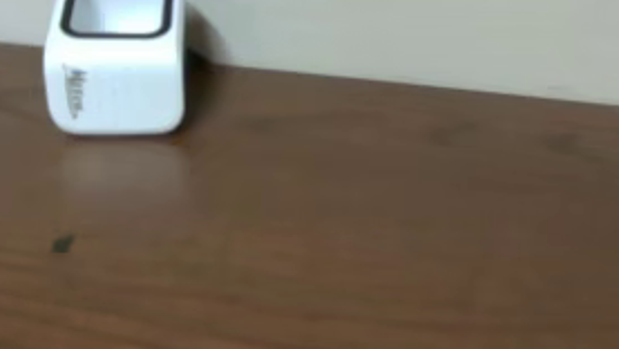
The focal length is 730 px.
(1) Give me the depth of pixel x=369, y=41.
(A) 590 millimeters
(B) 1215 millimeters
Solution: A
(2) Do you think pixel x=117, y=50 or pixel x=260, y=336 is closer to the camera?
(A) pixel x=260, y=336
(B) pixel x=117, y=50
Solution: A
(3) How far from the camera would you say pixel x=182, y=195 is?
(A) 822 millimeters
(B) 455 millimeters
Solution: B
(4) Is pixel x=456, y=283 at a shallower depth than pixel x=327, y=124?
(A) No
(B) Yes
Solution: B
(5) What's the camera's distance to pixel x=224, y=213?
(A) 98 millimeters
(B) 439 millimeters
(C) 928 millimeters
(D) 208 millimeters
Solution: B
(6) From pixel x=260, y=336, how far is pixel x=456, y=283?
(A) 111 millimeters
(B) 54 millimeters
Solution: A
